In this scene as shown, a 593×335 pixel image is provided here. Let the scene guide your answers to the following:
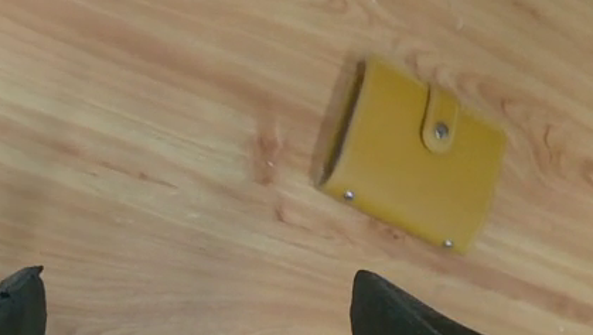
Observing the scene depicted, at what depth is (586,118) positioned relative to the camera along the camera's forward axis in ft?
1.469

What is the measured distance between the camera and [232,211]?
0.312 metres

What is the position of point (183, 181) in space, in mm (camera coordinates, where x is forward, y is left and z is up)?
(300, 57, -7)

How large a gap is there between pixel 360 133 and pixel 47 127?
16.0 centimetres

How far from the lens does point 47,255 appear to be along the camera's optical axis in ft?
0.866

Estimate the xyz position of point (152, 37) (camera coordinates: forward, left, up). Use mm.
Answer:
(300, 72, 64)

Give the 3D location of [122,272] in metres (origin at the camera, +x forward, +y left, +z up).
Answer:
(0.280, 0.083, -0.050)

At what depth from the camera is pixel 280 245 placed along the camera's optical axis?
1.063 feet

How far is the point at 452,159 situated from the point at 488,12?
0.111 metres

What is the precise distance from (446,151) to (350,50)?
0.258 feet

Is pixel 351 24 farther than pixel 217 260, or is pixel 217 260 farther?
pixel 351 24

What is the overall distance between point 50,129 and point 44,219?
0.042 metres

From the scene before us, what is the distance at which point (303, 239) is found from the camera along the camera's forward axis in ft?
1.085

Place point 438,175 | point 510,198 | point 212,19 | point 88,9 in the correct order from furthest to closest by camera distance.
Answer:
point 510,198, point 438,175, point 212,19, point 88,9

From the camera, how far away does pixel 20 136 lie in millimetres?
264

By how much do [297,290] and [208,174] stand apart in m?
0.079

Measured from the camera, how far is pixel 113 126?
0.286 metres

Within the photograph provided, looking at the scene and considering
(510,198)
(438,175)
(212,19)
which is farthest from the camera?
(510,198)

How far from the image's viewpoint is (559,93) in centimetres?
43.8

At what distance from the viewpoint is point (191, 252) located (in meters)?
0.299

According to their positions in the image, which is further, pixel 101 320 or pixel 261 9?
pixel 261 9

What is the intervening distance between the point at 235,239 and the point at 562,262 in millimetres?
233
